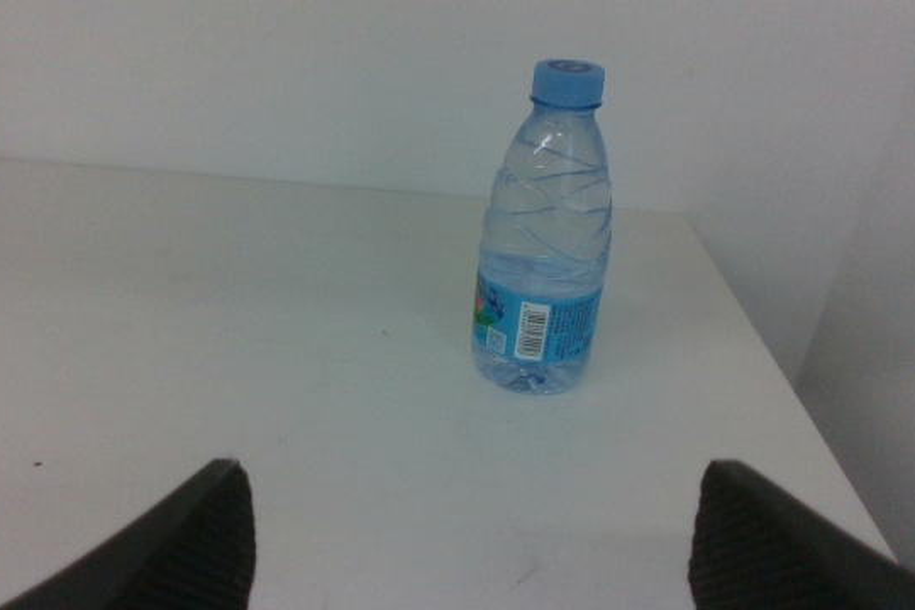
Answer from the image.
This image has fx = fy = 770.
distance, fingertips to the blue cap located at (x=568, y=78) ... 27.0 centimetres
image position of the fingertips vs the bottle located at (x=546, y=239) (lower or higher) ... lower
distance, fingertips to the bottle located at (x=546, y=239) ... 26.4 centimetres
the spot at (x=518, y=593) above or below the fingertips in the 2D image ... below
